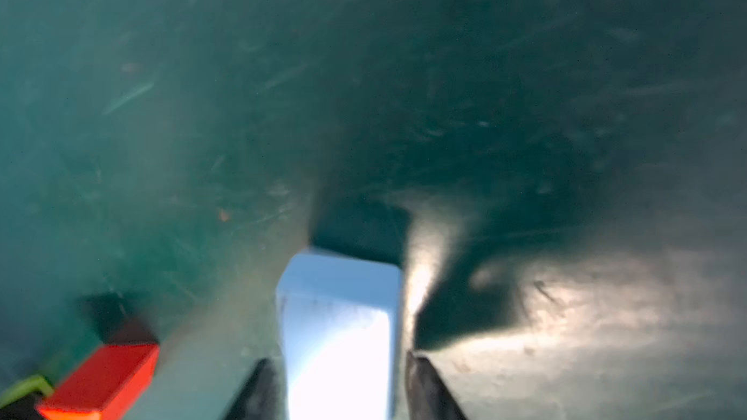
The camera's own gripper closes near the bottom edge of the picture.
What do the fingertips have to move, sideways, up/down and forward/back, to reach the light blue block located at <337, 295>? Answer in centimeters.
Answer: left by 0.4, then up by 3.0, then forward by 0.3
